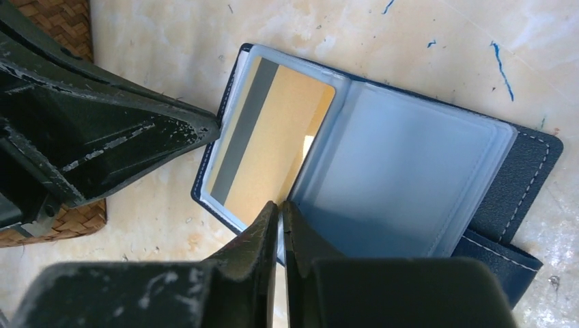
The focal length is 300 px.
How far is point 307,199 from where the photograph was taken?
141 mm

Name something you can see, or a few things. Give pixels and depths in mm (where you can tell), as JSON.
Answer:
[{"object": "yellow-gold credit card", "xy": [273, 143], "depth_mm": 153}, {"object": "clear sleeve", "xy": [410, 171]}]

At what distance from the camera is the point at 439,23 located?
124 mm

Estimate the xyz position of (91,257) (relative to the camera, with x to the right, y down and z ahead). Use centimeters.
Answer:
(-17.9, 8.3, 26.4)

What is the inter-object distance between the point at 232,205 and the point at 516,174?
13.2 cm

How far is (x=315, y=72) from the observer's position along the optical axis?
14.2cm

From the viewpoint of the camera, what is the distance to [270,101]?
0.155m

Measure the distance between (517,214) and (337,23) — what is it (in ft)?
0.376

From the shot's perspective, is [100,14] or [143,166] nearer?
[143,166]

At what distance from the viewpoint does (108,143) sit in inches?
5.88

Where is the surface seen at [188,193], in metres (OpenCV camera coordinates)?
(-0.069, 0.019, 0.200)

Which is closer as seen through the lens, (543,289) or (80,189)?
(543,289)

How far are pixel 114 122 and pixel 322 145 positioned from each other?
0.105 meters

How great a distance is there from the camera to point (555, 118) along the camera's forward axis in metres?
0.104

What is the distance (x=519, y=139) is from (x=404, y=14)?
2.81 inches

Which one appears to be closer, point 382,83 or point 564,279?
point 564,279

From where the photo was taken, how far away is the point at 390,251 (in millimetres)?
119

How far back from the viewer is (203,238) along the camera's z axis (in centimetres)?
19.2
